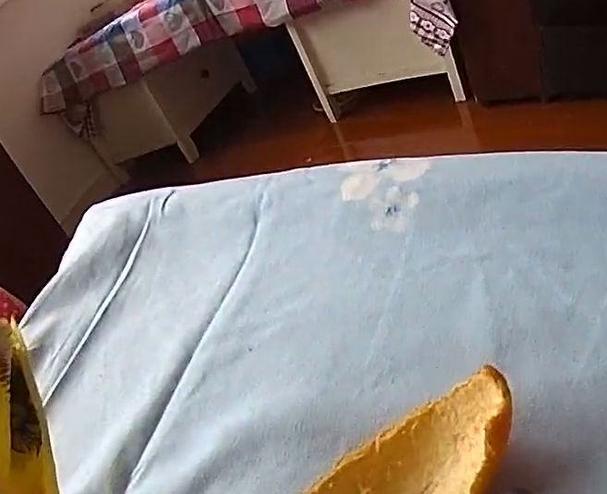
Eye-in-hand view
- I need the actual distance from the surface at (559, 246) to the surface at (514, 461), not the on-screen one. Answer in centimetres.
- 8.2 cm
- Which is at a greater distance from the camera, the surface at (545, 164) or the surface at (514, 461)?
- the surface at (545, 164)
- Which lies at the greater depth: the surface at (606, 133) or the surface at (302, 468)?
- the surface at (606, 133)
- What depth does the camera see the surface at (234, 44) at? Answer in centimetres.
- 198.7 cm
